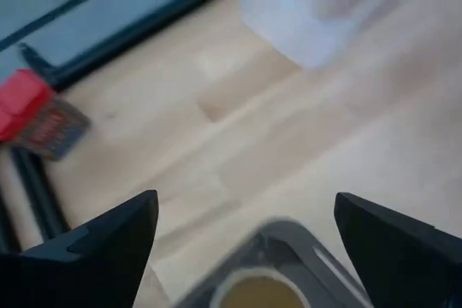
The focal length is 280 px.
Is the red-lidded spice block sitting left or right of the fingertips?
left
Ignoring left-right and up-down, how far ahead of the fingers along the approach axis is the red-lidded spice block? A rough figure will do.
approx. 0.15 meters
